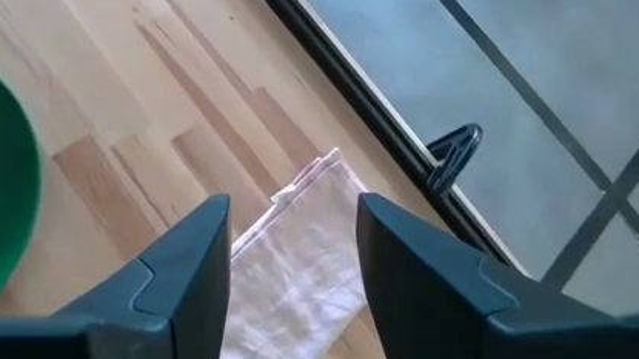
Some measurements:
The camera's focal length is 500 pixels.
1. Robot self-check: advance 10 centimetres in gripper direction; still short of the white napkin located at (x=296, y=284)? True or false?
true
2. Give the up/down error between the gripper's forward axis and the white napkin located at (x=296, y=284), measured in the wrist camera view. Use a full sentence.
Viewed through the wrist-mounted camera, the white napkin located at (x=296, y=284) is displaced vertically from the gripper's boresight by 22.5 centimetres down.
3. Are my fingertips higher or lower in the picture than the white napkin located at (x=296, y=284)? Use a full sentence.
The fingertips are higher in the picture.
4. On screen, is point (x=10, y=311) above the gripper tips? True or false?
False.
